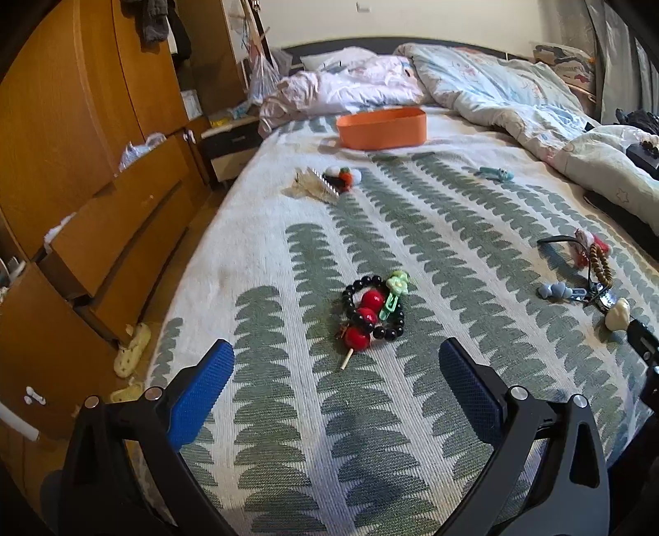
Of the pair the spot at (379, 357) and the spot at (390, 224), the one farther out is the spot at (390, 224).
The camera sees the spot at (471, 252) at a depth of 0.240 m.
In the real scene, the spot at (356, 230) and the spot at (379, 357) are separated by 0.163 m, point to point.
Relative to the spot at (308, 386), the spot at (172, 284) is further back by 0.792 m.
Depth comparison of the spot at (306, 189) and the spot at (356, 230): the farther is the spot at (306, 189).
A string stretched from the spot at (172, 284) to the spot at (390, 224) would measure 1.011 m.
